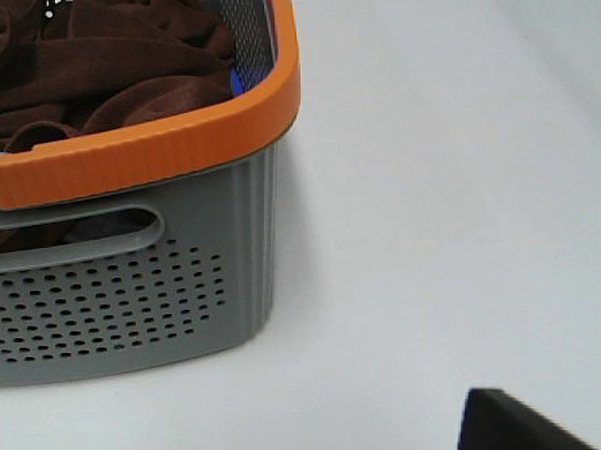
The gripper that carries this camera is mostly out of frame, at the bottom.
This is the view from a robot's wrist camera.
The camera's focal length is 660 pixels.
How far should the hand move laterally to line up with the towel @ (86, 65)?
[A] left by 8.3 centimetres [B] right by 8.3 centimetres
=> A
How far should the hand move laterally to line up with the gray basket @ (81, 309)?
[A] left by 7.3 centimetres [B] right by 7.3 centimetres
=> A
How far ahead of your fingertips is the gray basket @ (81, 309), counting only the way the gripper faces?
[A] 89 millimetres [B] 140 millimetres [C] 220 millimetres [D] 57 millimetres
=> C
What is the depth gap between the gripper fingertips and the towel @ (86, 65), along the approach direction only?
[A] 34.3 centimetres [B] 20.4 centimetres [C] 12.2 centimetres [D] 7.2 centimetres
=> A
